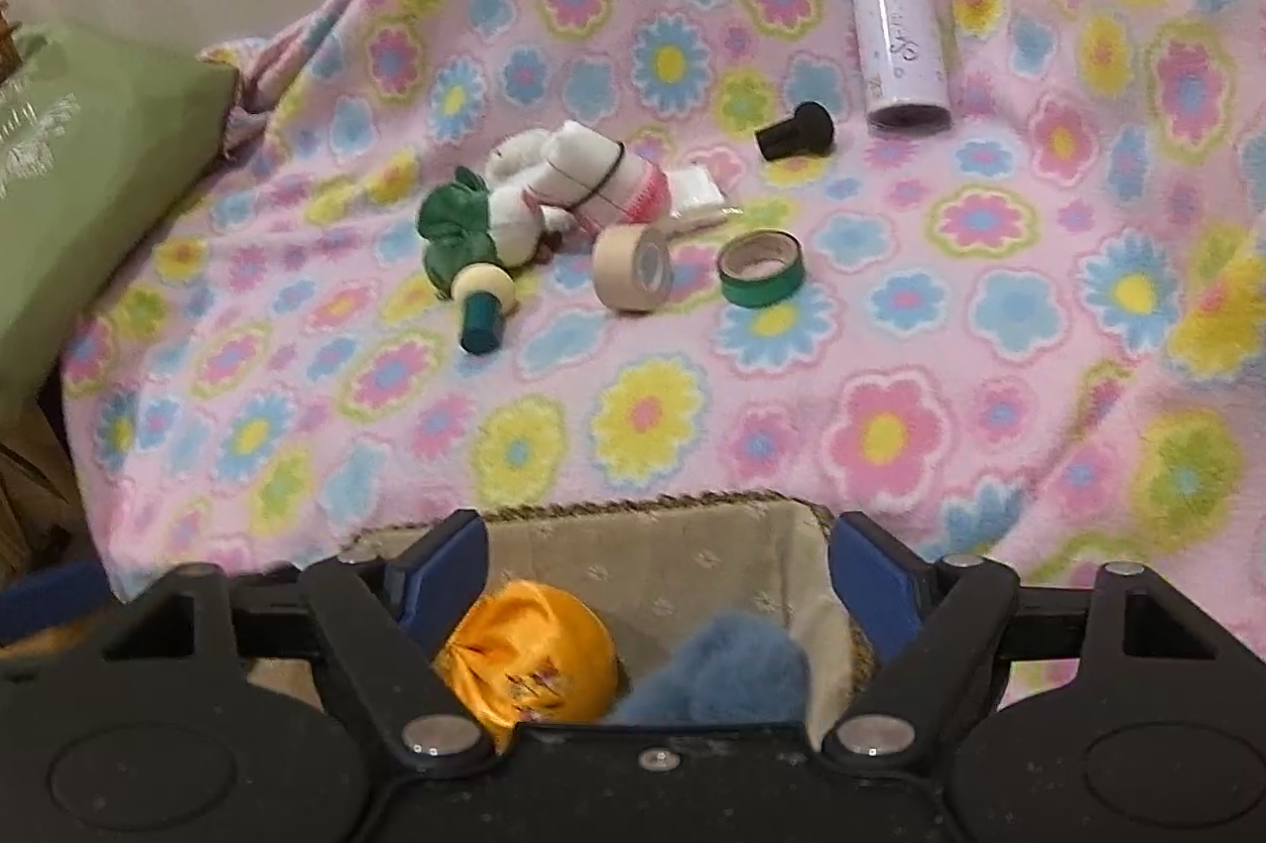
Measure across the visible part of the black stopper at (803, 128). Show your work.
Physical size: about 5.8 cm
Edge pixels: (755, 135), (834, 125)
Size in pixels = sqrt((834 - 755)^2 + (135 - 125)^2) = 80 px
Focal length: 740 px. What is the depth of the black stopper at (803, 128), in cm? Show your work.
Depth = focal length * physical size / size in pixels = 740 * 5.8 / 80 = 53.6 cm
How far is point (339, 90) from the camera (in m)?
0.61
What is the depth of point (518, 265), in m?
0.51
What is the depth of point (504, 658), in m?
0.29
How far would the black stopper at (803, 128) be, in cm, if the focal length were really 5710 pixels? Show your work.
Depth = focal length * physical size / size in pixels = 5710 * 5.8 / 80 = 414.0 cm
